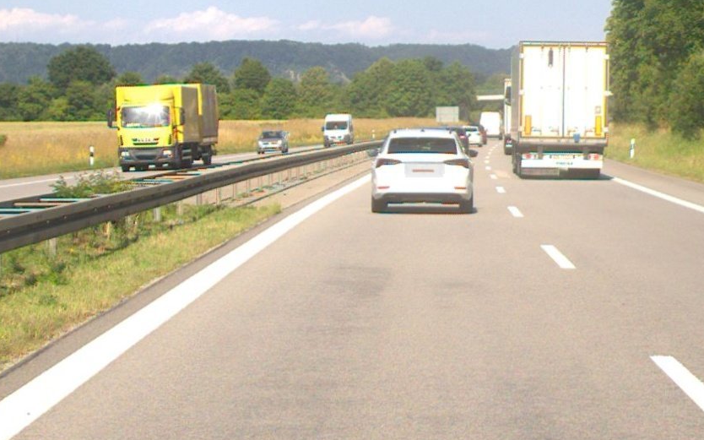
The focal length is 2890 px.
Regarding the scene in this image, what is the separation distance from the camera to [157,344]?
19.6 metres

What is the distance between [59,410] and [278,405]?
1159mm

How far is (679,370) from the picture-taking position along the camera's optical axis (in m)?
17.9

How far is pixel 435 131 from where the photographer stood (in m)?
48.1

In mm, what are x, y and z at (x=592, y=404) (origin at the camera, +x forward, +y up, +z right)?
(15602, -988, 1299)

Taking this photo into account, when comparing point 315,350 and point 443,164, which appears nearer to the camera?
point 315,350

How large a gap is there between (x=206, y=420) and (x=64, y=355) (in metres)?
3.93

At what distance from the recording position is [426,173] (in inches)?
1885

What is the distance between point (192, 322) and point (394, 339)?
2.21 metres

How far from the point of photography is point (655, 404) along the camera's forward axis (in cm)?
1566

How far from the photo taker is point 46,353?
18.7m

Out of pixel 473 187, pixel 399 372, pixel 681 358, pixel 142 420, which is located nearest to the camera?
pixel 142 420

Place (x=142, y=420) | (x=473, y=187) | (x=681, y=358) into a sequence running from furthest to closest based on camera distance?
(x=473, y=187)
(x=681, y=358)
(x=142, y=420)

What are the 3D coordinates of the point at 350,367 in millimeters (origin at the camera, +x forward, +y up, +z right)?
(17955, -907, -5)

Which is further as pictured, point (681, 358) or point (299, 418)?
point (681, 358)

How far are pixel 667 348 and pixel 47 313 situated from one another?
4836mm

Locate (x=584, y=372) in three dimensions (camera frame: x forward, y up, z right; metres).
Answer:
(17.67, -0.92, 1.42)

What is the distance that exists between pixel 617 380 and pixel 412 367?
4.57ft

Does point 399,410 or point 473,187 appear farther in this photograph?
point 473,187

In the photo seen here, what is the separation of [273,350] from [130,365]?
1400 millimetres

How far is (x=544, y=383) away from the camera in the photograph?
668 inches

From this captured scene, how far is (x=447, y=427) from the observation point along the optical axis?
14477 mm

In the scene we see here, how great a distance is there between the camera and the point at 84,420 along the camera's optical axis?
47.7 feet
